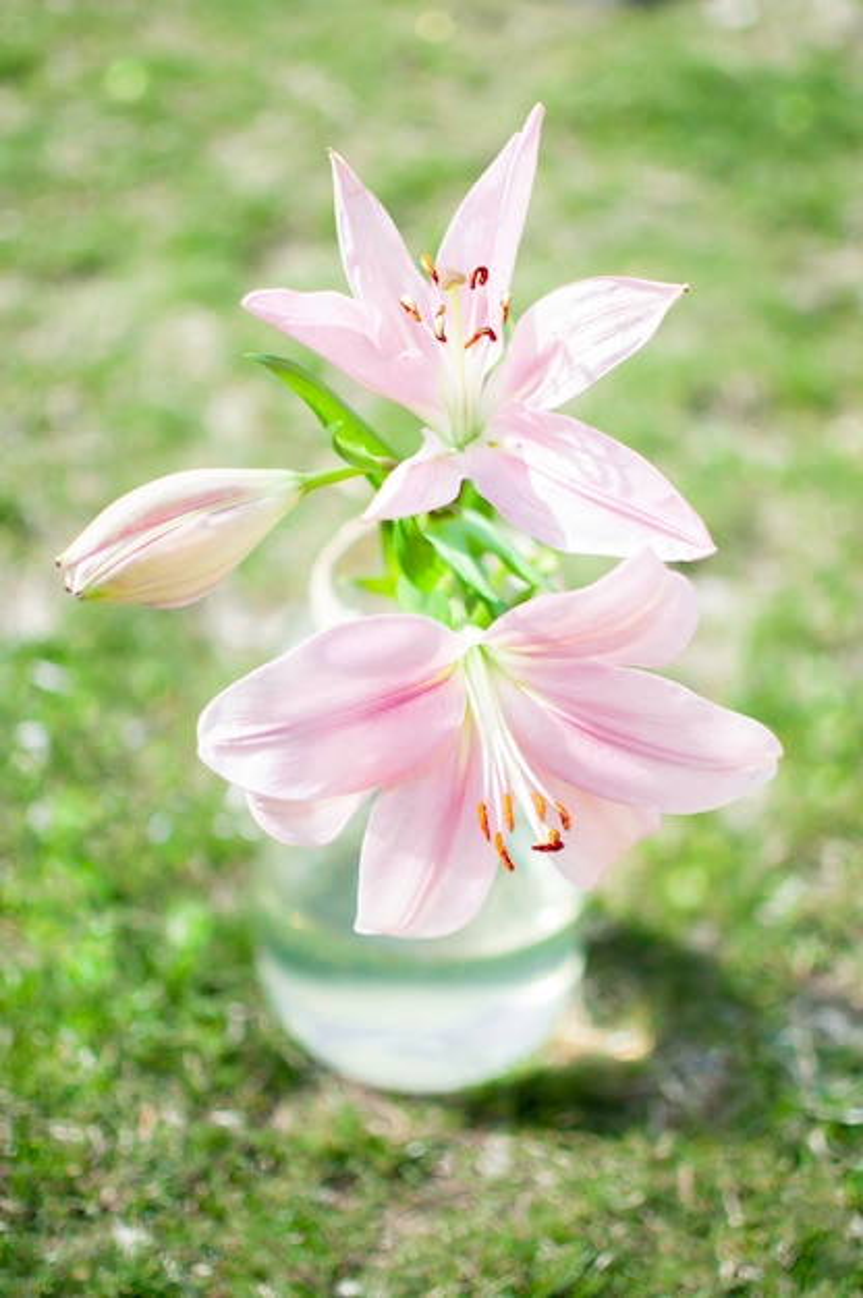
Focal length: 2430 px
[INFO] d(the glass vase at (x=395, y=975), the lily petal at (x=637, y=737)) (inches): 8.9
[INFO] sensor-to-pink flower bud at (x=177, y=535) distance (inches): 24.8
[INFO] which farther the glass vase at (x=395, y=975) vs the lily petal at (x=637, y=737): glass vase
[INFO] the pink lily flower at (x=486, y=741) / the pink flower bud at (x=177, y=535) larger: pink lily flower
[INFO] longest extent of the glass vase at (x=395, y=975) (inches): 7.7
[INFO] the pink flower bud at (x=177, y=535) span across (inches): 1.3
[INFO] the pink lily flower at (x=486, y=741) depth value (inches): 25.8
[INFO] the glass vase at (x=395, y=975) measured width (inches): 4.5
